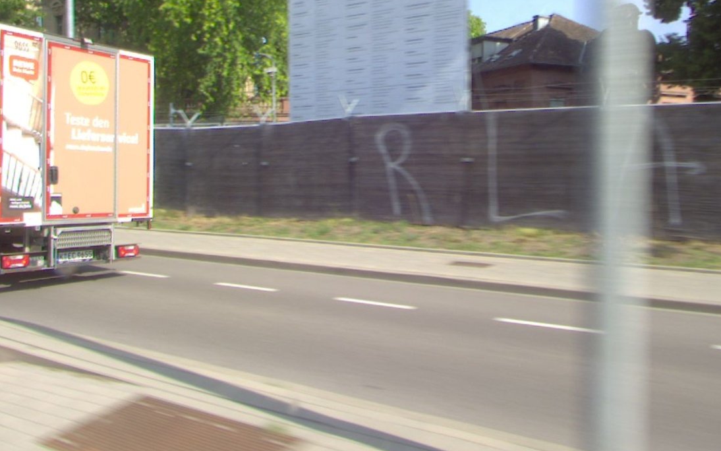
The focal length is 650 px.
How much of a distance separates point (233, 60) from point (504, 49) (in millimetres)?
19089

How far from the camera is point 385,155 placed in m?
12.7

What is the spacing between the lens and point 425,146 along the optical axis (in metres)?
12.2

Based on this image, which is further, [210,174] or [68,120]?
[210,174]

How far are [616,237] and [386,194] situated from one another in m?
10.5

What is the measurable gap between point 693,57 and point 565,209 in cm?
2201

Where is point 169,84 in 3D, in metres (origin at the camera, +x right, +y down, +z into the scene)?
(-2.61, -1.87, 8.90)

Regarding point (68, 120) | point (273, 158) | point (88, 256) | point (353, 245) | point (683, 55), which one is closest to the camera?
point (68, 120)

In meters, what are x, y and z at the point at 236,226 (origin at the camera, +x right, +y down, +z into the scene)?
(-2.63, 0.01, 13.92)

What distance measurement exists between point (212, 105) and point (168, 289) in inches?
979

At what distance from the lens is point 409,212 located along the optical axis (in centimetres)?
1252

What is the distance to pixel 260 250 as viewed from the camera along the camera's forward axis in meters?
11.1

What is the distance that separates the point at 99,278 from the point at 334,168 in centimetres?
567

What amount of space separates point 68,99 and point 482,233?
22.2 feet

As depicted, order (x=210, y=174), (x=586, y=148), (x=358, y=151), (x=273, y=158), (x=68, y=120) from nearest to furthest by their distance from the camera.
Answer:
1. (x=68, y=120)
2. (x=586, y=148)
3. (x=358, y=151)
4. (x=273, y=158)
5. (x=210, y=174)

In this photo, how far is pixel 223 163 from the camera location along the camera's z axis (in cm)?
1525

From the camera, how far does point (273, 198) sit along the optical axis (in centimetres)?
1445

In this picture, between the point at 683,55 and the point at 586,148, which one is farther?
the point at 683,55

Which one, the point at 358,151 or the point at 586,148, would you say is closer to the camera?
the point at 586,148

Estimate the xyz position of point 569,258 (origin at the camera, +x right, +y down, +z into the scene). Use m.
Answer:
(3.04, 0.47, 9.35)

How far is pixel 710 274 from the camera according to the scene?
27.0ft

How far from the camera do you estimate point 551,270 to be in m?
8.83

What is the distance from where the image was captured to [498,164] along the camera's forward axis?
1144cm
